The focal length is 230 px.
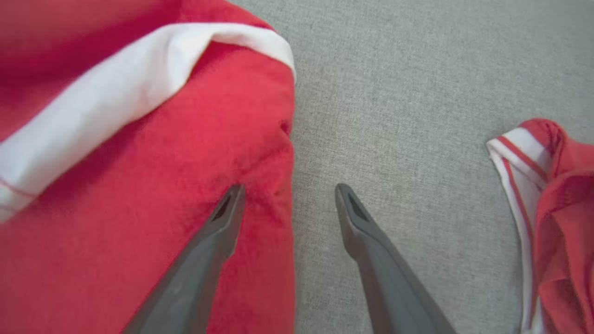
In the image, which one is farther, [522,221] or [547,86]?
[547,86]

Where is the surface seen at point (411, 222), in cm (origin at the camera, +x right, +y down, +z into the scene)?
(6.1, 3.1, 12.1)

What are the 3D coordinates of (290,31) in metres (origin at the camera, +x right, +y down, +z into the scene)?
(-0.004, -0.088, 0.149)

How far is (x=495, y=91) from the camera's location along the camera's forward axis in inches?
5.85

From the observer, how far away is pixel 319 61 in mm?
143

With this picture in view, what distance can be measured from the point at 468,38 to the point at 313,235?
0.179 metres

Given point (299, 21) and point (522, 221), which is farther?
point (299, 21)

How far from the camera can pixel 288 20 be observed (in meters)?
0.152

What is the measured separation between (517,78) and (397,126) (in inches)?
4.18

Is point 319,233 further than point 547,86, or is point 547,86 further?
point 547,86

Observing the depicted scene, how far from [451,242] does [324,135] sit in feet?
0.293

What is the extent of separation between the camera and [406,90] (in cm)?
14.2

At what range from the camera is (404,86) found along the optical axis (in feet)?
0.468

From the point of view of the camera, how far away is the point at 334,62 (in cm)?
14.4

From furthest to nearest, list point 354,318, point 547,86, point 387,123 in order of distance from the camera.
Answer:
point 547,86
point 387,123
point 354,318

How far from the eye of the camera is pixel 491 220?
124 millimetres

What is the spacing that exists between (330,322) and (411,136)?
109mm

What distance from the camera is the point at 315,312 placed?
0.366 ft

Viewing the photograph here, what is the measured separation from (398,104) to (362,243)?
100 mm

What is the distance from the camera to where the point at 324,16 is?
15.6cm

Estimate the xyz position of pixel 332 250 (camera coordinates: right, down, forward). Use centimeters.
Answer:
(1.8, 4.3, 11.6)

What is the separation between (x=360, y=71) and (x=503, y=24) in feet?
0.458

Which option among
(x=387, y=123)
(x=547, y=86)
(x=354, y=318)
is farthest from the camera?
(x=547, y=86)
